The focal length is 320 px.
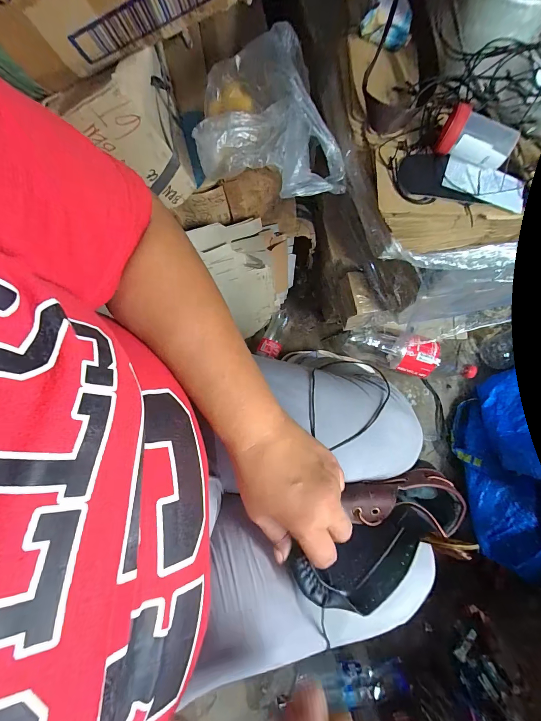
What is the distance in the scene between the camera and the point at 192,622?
202 millimetres

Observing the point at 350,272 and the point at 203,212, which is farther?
the point at 350,272

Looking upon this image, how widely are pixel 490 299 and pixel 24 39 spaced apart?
26.44 inches

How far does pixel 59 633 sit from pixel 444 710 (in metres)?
0.787

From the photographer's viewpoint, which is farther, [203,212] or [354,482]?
[203,212]

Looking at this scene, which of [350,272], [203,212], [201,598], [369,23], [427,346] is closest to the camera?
[201,598]

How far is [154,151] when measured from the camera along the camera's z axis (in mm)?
380

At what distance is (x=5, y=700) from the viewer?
102mm

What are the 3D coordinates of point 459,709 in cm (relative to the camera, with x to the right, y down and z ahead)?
(33.3, 61.4, 55.9)

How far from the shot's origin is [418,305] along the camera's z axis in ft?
1.689

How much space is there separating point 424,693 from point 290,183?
878 millimetres

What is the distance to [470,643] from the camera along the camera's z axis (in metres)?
0.594

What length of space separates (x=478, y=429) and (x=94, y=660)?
0.769 meters

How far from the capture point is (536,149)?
0.357 m

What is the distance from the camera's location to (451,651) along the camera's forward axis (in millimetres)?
598

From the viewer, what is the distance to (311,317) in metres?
0.793

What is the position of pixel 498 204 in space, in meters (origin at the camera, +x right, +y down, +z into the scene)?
(0.248, -0.169, 0.345)

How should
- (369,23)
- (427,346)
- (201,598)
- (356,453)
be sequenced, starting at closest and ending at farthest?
(201,598) → (356,453) → (369,23) → (427,346)

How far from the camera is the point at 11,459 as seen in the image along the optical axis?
11.5 cm

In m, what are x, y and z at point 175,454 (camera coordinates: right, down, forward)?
(-0.064, 0.063, 0.213)

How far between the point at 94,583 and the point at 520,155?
54.2cm

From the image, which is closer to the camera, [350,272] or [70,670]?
[70,670]

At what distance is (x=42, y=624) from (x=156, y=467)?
0.298 ft
